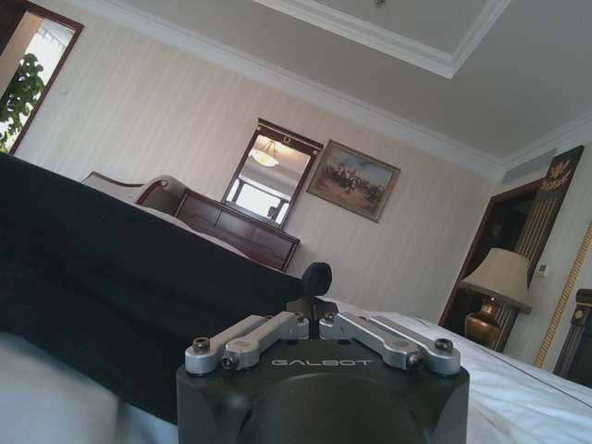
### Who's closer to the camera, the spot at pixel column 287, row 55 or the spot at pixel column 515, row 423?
The spot at pixel column 515, row 423

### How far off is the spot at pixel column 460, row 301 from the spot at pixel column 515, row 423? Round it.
3.3m

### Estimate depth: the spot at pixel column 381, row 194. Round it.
3.8m

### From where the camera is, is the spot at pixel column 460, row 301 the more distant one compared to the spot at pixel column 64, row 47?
No

